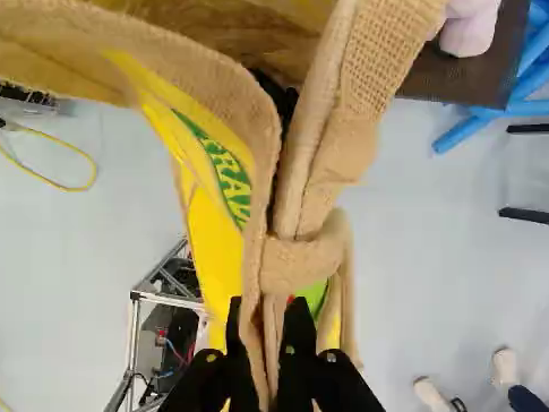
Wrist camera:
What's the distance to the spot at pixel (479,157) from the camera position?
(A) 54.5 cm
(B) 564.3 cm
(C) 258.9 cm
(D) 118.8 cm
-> (D) 118.8 cm
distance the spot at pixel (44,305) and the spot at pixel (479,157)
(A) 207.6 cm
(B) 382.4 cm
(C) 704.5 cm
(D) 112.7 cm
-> (A) 207.6 cm
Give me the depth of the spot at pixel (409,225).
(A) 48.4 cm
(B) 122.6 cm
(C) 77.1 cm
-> (B) 122.6 cm
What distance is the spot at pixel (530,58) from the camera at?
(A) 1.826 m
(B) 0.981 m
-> (B) 0.981 m
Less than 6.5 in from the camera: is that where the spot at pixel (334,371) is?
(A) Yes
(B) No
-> (A) Yes
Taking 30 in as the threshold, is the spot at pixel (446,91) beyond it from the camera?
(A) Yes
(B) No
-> (B) No
